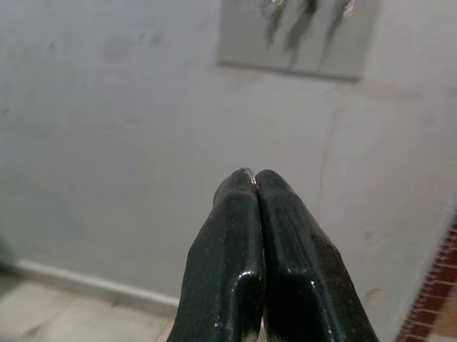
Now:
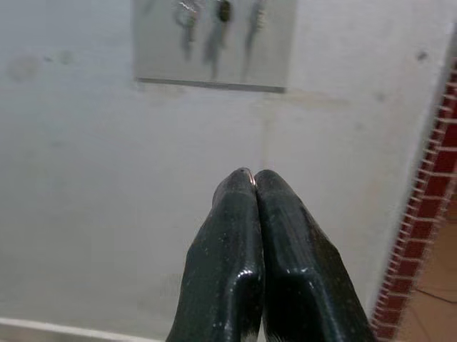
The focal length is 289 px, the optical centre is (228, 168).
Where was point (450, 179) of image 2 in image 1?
out of view
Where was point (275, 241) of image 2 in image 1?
on the gripper
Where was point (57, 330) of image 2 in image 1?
[114, 285]
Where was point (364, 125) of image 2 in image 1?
[434, 121]
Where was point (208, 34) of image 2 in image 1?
[292, 25]
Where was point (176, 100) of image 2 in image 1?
[253, 84]
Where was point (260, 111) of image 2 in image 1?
[331, 100]
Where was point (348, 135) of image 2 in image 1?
[415, 129]
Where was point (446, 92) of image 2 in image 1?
out of view
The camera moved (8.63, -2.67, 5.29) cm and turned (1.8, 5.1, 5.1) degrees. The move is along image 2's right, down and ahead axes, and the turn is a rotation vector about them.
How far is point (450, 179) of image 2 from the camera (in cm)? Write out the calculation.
In image 1: out of view, so can't triangulate
Estimated depth ≈ 55.4 cm
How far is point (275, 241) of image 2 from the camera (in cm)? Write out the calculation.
In image 1: it moves with the camera, so can't triangulate
Estimated depth ≈ 6.3 cm
